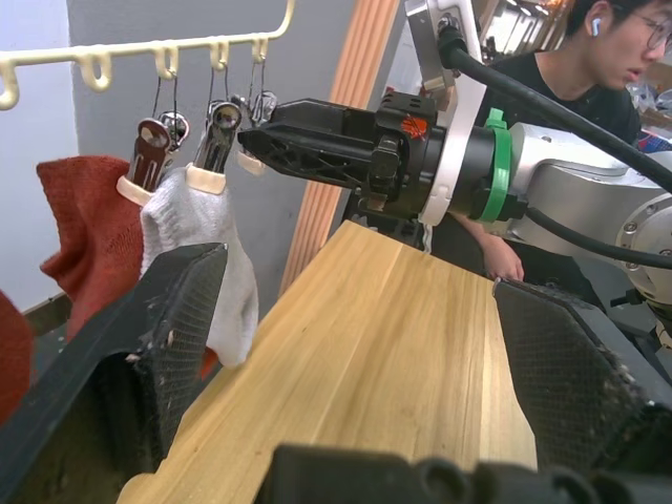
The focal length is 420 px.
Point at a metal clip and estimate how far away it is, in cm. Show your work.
Position in the image: (225, 116)
Edges: (203, 132), (233, 140)
Span in the image = √((233 − 203)² + (140 − 132)²) = 31 px
Real span ≈ 1.4 cm
Distance from the camera = focal length × real span ÷ span in the image = 420 × 1.4 ÷ 31 = 19.0 cm
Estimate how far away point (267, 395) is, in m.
0.384
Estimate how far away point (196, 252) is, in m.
0.089
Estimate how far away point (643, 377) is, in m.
0.063
